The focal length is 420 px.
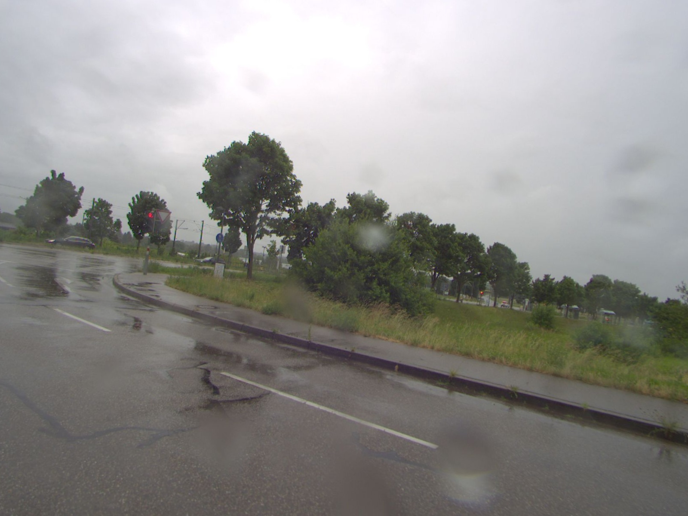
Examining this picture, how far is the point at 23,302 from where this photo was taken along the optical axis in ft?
28.9

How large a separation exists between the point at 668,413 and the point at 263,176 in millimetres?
23954

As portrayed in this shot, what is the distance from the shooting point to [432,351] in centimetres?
958

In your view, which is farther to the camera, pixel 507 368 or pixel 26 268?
pixel 26 268

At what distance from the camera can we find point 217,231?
87.2ft

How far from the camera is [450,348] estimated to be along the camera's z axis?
381 inches

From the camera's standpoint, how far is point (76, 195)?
177 feet

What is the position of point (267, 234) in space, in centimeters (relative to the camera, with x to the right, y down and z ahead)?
(-546, -160, 3009)

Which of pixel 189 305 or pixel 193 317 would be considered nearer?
pixel 193 317

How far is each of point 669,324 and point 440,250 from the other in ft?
86.1

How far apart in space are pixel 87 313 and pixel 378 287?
15.3m

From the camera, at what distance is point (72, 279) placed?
15856 millimetres

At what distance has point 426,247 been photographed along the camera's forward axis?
156ft

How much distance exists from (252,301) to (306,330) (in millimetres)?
4003

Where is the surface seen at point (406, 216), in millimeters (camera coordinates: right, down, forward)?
(7256, -4678, 50060)

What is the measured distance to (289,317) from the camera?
39.0ft

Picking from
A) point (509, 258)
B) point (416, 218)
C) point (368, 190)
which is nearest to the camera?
point (368, 190)

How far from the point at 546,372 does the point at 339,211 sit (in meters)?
34.9

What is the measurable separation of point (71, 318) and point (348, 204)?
120 ft

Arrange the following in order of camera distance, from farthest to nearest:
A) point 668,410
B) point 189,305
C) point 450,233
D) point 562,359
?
point 450,233 > point 189,305 > point 562,359 > point 668,410

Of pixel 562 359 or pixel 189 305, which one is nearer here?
pixel 562 359

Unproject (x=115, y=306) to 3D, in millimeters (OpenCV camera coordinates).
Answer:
(-5815, 1193, 10626)

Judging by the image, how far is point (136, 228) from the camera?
198 feet
